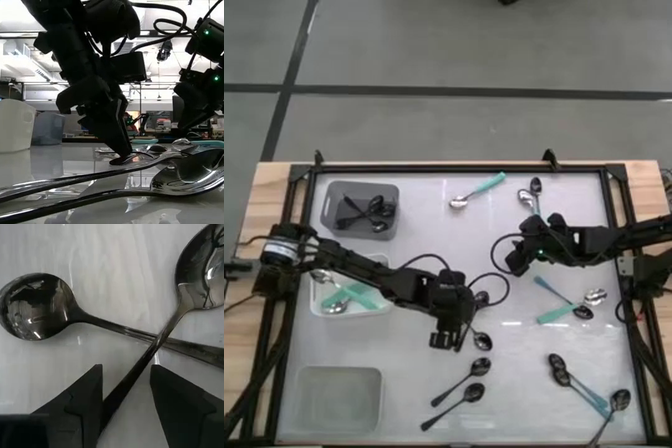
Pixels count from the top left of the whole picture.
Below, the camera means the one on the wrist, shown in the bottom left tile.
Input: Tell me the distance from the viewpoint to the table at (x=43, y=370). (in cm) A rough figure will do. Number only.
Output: 11
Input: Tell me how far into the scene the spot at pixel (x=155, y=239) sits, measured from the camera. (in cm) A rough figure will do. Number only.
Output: 11
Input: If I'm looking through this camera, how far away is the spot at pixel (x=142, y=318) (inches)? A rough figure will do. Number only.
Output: 4
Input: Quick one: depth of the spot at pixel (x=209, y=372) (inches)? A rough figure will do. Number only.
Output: 4
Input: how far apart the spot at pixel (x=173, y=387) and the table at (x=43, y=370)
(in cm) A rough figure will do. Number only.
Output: 7
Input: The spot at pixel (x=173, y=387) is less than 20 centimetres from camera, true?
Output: yep
